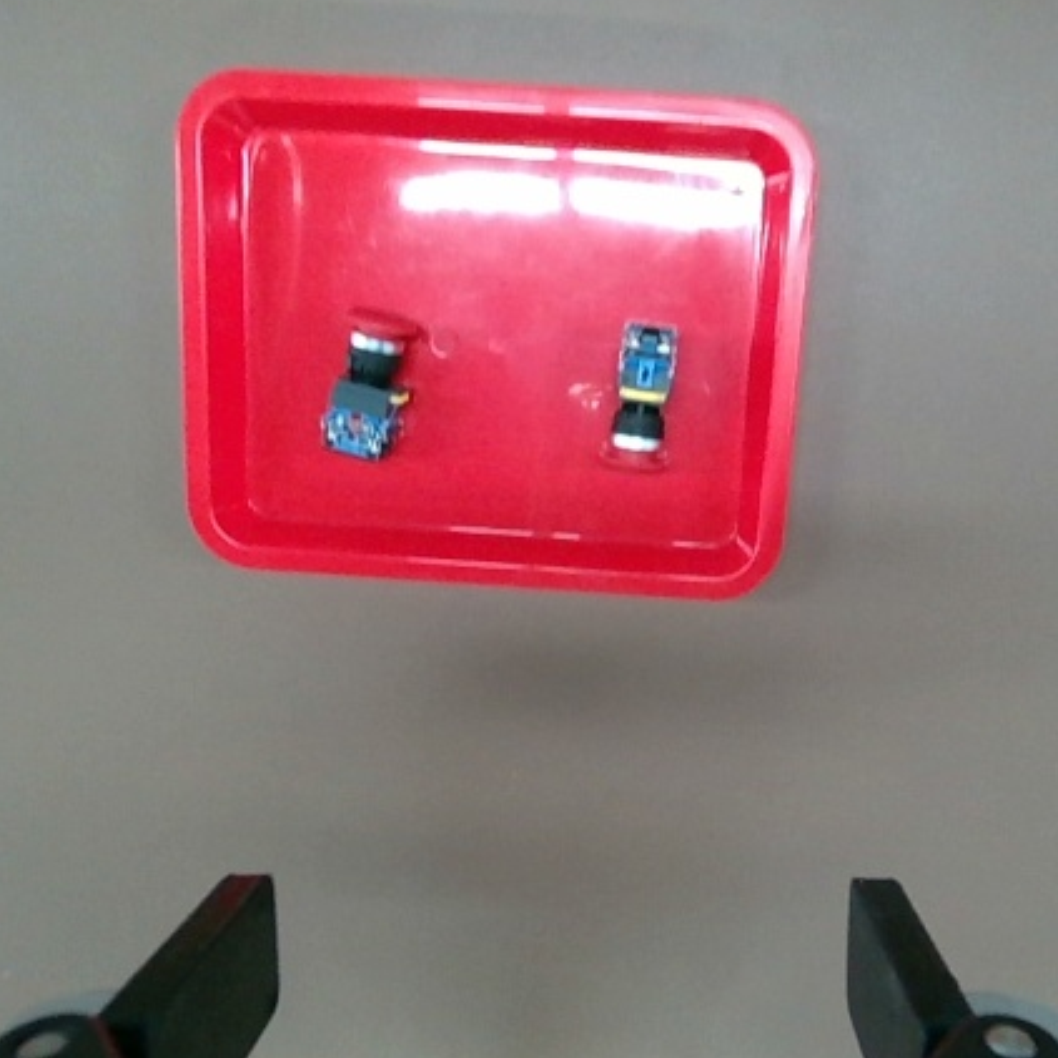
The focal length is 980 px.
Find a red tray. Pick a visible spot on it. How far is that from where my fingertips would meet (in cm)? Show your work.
Where the fingertips would meet: at (566, 899), depth ~ 16.4 cm
Red tray: at (522, 221), depth ~ 53.2 cm
Forward = object depth - fingertip depth = 53.2 - 16.4 = 36.8 cm
Right of the fingertips ~ -4.7 cm
Down from the fingertips ~ -23.3 cm
Straight-line distance = sqrt(forward**2 + right**2 + down**2) = sqrt(36.8**2 + (-4.7)**2 + (-23.3)**2) = 43.8 cm
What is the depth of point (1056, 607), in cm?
57.3
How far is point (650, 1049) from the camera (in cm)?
64.2
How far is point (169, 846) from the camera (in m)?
0.62
